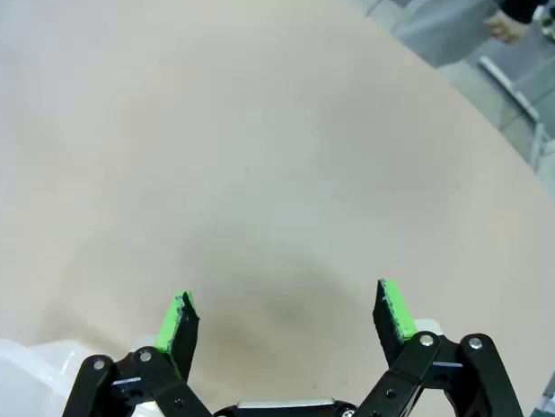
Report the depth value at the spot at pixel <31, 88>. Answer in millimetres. Roughly 236 millimetres.
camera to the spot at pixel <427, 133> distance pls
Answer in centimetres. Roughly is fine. Roughly 29 centimetres.
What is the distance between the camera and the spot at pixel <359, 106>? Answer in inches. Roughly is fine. Roughly 11 inches.
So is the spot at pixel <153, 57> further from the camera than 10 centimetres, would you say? Yep.
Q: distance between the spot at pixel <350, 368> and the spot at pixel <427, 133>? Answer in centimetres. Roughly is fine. Roughly 23 centimetres.
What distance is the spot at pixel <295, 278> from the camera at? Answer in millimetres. Roughly 250 millimetres.
